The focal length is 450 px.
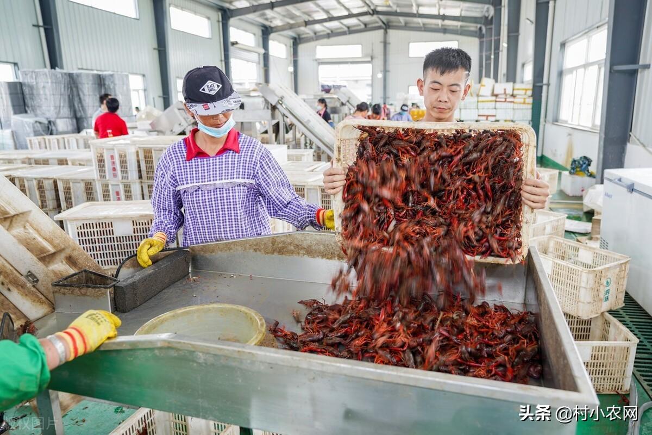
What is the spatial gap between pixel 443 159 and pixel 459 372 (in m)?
0.96

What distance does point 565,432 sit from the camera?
118 cm

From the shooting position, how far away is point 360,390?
1.31m

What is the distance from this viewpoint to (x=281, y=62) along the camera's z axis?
2884cm

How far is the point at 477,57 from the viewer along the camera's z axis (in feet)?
89.6

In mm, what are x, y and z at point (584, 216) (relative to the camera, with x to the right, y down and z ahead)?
(4385, -14, 7668)

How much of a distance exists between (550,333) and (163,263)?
6.18 ft

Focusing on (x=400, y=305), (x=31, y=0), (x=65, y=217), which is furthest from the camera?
(x=31, y=0)

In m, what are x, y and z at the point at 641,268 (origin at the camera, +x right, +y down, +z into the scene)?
(3.06, 0.50, 4.38)

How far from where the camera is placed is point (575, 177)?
9094mm

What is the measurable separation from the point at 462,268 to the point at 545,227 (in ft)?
12.3

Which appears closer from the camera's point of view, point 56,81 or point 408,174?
point 408,174

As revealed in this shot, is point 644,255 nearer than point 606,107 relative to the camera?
Yes

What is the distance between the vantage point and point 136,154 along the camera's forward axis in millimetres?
5375

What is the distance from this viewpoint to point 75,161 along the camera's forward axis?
279 inches

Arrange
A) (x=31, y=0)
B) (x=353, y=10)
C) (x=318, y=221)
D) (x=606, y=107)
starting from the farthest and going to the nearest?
(x=353, y=10) > (x=31, y=0) > (x=606, y=107) > (x=318, y=221)

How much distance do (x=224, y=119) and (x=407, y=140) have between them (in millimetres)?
1164

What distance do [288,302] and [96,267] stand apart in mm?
1131

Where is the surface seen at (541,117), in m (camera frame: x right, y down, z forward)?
(6.99, -3.23, 14.65)

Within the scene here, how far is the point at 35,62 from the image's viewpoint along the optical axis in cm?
1349

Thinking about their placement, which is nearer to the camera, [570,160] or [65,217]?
[65,217]

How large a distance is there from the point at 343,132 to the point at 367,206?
1.20 ft

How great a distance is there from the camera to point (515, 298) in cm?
224
